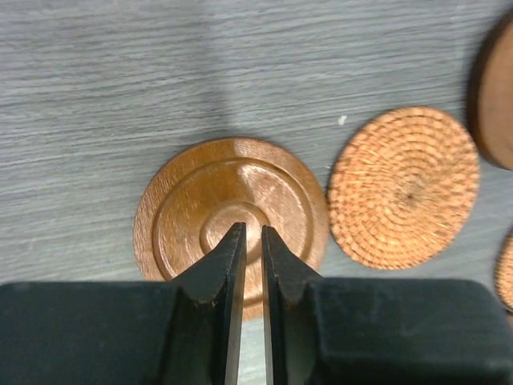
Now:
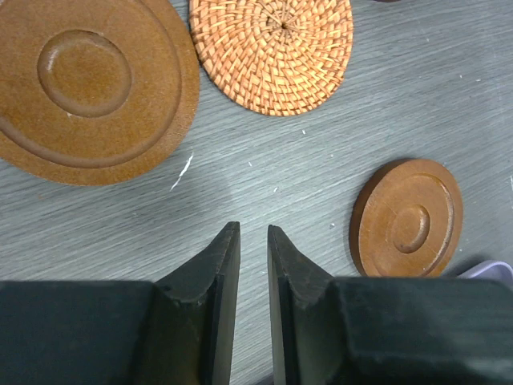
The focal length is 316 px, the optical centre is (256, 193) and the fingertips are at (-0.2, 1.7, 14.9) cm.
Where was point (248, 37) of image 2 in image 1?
[376, 206]
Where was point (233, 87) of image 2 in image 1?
[352, 247]
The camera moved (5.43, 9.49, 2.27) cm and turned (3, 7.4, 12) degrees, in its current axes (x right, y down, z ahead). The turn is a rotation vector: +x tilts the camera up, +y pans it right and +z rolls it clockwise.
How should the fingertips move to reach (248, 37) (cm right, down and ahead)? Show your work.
Same point in image 1: (376, 206)
Lens distortion: small
Corrected for the turn = (376, 206) rotated by (-3, -7.4, -12) degrees = (333, 202)
Parallax in y = 202 − 37 = 165 px
Pixels from centre = 202 − 193 = 9 px
Depth = (focal length × move down − pixels from centre × move ahead) / parallax = (316 × 9.49 − 9 × 2.27) / 165 = (2998.84 − 20.43) / 165 = 2978.41 / 165 = 18.1 cm
Right of the camera ≈ -0.5 cm
Down from the camera ≈ -9.1 cm
Offset = (right, down, depth) − fingertips = (-0.5, -9.1, 18.1) − (-0.2, 1.7, 14.9) = (-0.3, -10.8, 3.2) cm
Is that point where the fingertips would close? no
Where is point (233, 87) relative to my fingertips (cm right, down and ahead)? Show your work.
Same point in image 1: (352, 247)
Lens distortion: small
Corrected for the turn = (352, 247) rotated by (-3, -7.4, -12) degrees = (320, 246)
Parallax in y = 246 − 87 = 159 px
Pixels from centre = 246 − 193 = 53 px
Depth = (focal length × move down − pixels from centre × move ahead) / parallax = (316 × 9.49 − 53 × 2.27) / 159 = (2998.84 − 120.31) / 159 = 2878.53 / 159 = 18.1 cm
Right of the camera = (x − centre x) × depth / focal length = (233 − 256) × 18.1 / 316 = -1.3 cm
Down from the camera = (y − centre y) × depth / focal length = (87 − 193) × 18.1 / 316 = -6.1 cm
Offset = (right, down, depth) − fingertips = (-1.3, -6.1, 18.1) − (-0.2, 1.7, 14.9) = (-1.1, -7.8, 3.2) cm
Is that point where the fingertips would close? no
